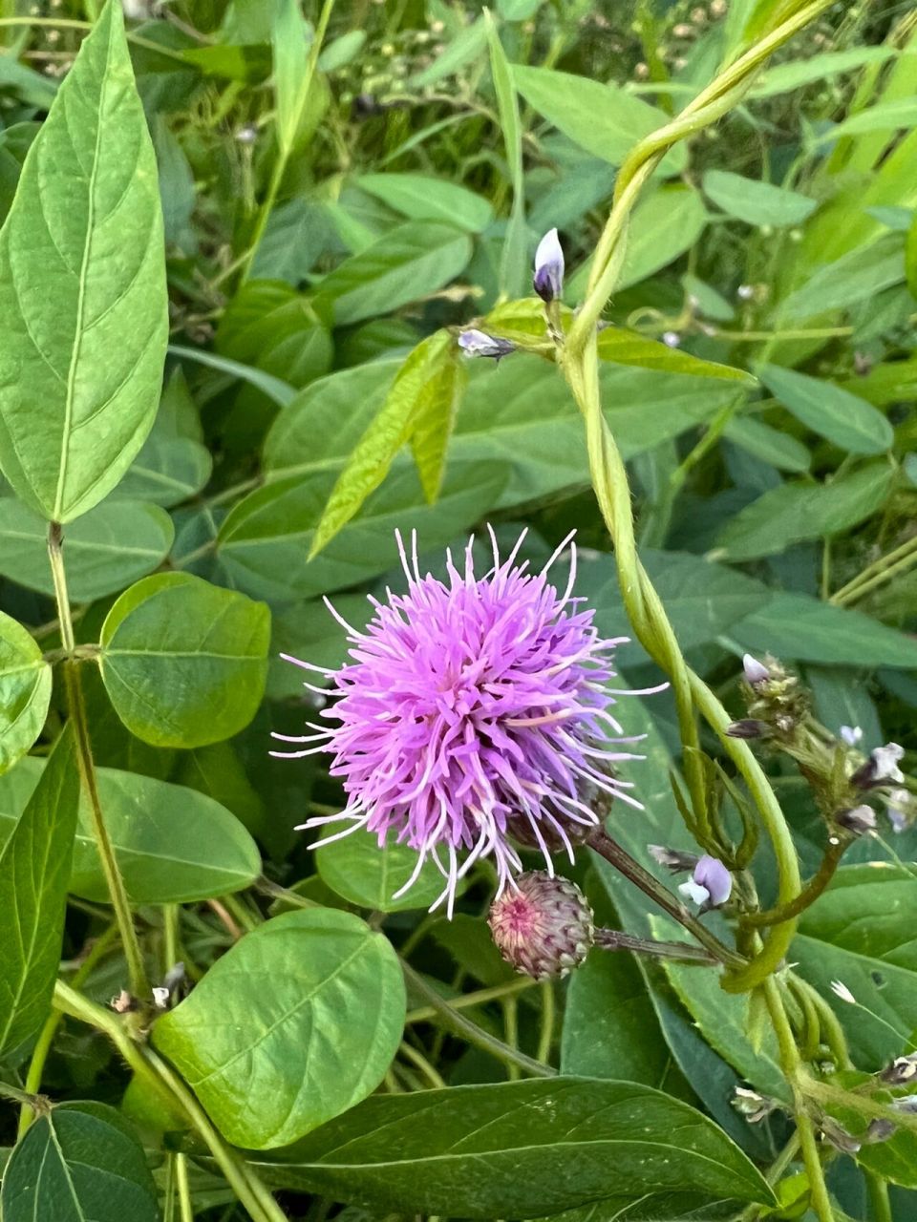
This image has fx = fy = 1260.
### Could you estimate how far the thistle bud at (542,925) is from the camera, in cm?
12

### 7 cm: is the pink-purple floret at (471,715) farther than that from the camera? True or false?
True

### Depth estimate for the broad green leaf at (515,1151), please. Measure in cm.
12

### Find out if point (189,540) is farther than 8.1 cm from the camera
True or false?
True

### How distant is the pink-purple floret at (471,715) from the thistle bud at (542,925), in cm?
2

